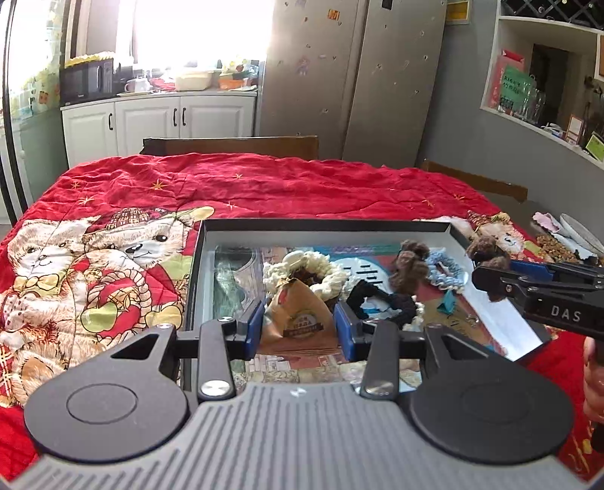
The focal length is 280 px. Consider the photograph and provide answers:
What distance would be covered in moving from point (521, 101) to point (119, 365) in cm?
144.3

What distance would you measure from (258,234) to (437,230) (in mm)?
238

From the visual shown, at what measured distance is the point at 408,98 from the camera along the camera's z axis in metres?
1.289

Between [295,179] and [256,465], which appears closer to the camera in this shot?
[256,465]

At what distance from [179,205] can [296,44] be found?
110.7cm

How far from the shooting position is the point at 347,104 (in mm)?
1271

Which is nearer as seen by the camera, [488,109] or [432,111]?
[488,109]

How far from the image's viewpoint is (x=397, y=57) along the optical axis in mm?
1151

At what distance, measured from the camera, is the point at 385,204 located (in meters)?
0.450

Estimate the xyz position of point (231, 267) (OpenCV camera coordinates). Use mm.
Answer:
(-66, 27, 268)

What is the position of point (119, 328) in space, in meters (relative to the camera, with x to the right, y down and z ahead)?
(-0.149, 0.074, 0.190)

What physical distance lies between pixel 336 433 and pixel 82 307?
26.2cm

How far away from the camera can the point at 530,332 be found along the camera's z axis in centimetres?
20.6

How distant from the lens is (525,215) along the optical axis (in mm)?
598

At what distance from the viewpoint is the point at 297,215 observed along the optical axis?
0.380m

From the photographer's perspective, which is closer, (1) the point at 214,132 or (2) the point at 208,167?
(2) the point at 208,167

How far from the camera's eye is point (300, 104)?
1241 mm

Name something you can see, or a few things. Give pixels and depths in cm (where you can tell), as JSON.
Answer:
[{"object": "blue hair tie", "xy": [446, 271]}, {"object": "black hair tie", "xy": [381, 301]}, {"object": "red blanket", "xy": [264, 185], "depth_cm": 43.6}, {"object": "cream hair tie", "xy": [305, 273]}, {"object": "small brown paper bag", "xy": [299, 320], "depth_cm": 13.1}, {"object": "big fridge", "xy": [355, 75], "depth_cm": 119.0}]
